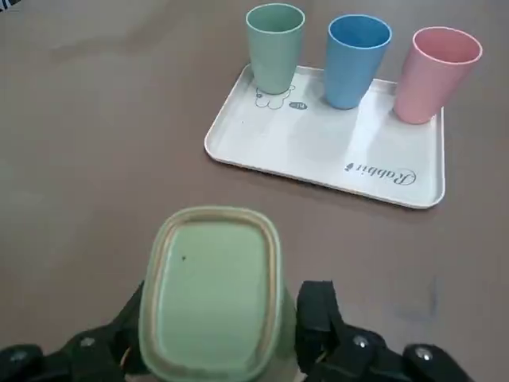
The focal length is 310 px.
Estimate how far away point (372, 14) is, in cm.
60.7
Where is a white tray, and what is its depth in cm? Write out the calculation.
Pixel: (359, 150)
Opposite edges: (225, 103), (443, 155)
Size in the image = sqrt((443 - 225)^2 + (155 - 103)^2) = 224 px
Physical size: about 30.7 cm
Distance = focal length * physical size / size in the image = 310 * 30.7 / 224 = 42.5 cm
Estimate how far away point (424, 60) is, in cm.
35.3
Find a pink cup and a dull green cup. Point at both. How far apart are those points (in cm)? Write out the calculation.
Pink cup: at (444, 53), depth: about 39.8 cm
Dull green cup: at (274, 24), depth: about 44.0 cm
Difference in the image plane: about 22.7 cm
Depth difference = 44.0 - 39.8 = 4.2 cm
Straight-line distance = sqrt(difference in the image plane^2 + depth difference^2) = sqrt(22.7^2 + 4.2^2) = 23.1 cm
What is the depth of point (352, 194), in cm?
37.3
